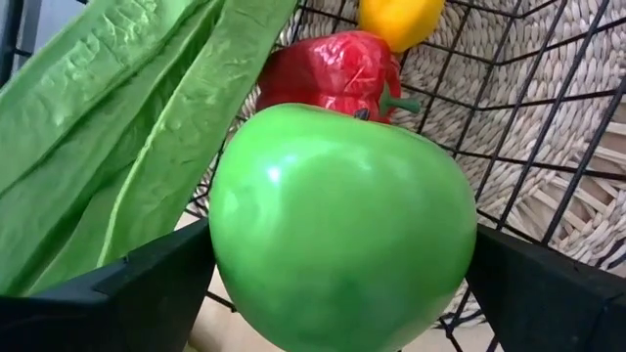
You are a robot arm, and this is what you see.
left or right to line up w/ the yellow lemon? right
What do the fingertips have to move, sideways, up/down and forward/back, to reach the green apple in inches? left: 0.1, then up: 0.8, then back: 1.2
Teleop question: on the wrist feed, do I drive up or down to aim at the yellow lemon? up
